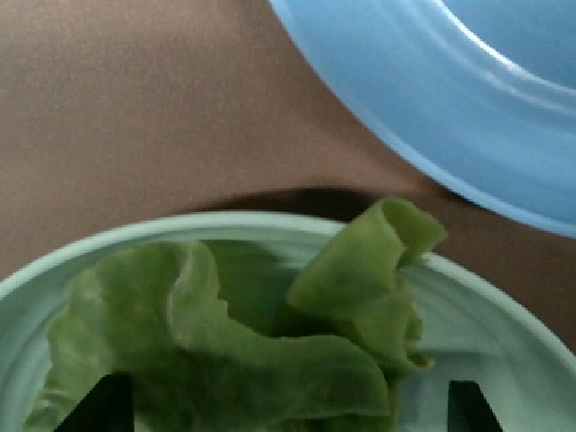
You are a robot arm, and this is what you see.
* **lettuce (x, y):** 242,402
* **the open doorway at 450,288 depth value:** No open doorway in view
